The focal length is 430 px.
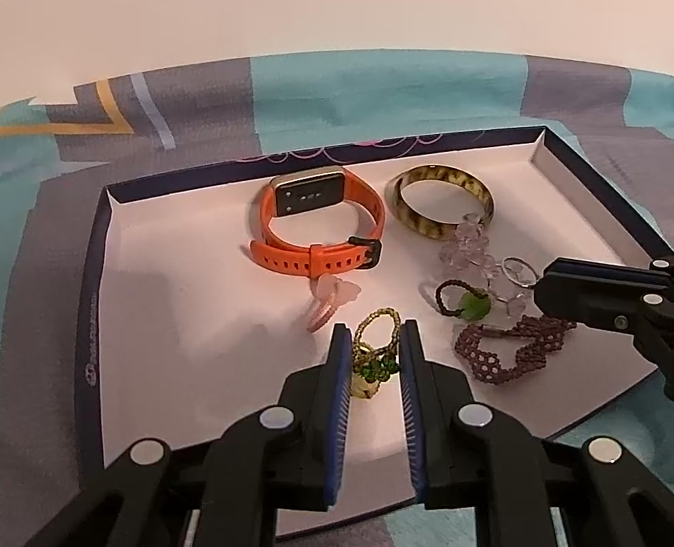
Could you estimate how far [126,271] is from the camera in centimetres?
20.5

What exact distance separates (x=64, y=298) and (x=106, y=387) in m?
0.070

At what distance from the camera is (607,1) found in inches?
12.17

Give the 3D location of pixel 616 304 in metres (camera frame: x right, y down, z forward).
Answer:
(0.097, 0.014, 0.126)

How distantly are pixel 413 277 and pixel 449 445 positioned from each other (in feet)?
0.460

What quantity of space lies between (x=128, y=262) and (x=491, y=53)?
0.343 m

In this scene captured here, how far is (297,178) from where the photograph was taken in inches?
8.76

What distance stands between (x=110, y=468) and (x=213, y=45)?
303 mm

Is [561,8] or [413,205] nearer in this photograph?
[413,205]

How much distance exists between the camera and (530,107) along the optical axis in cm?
36.5

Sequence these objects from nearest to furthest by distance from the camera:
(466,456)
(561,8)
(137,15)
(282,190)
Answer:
1. (466,456)
2. (282,190)
3. (137,15)
4. (561,8)

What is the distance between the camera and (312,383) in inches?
3.87

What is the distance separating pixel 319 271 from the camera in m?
0.204

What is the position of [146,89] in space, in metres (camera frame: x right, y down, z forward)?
(-0.145, -0.132, 0.273)

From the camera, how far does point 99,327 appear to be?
0.166m

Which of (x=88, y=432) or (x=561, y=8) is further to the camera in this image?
(x=561, y=8)

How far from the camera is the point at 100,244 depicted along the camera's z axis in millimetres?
190

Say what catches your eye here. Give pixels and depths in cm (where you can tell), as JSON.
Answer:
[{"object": "orange watch band", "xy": [321, 224]}, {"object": "tortoiseshell bangle", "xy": [442, 203]}, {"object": "white tray", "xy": [175, 306], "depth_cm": 19.4}, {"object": "pink charm", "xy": [331, 300], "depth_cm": 19.4}, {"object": "green bead", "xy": [462, 303], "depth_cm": 19.4}, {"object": "maroon beaded bracelet", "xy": [507, 344]}]
